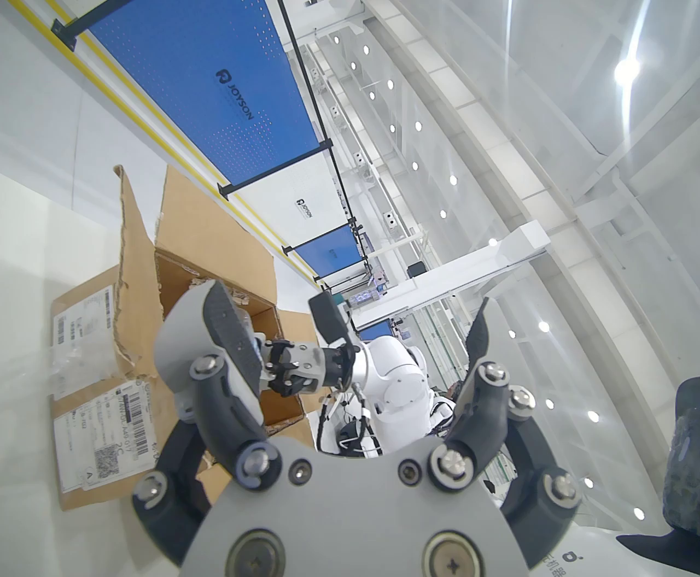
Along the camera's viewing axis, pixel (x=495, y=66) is 5.39 m out.
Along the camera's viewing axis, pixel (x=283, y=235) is 3.47 m out.
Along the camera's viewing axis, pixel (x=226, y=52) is 1.53 m out.
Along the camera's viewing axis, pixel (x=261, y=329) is 0.56 m out.
